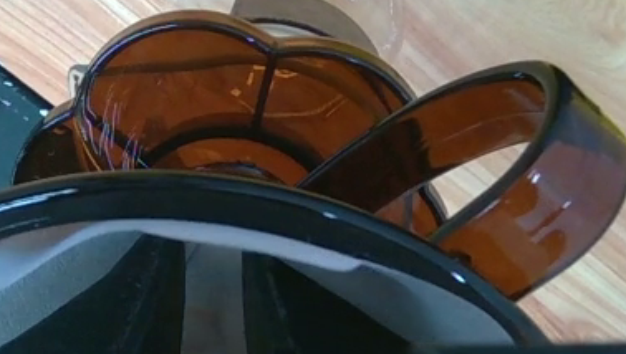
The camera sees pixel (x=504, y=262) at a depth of 3.3 inches.
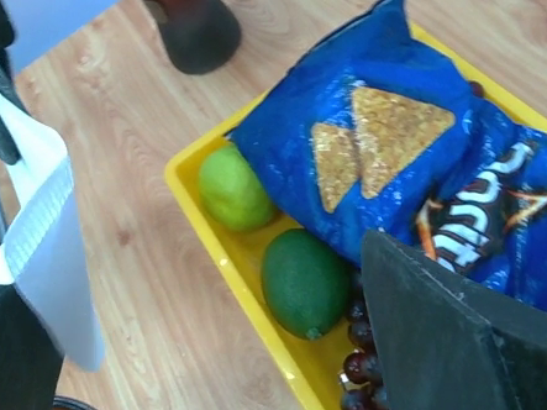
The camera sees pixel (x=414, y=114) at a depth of 13.5 inches.
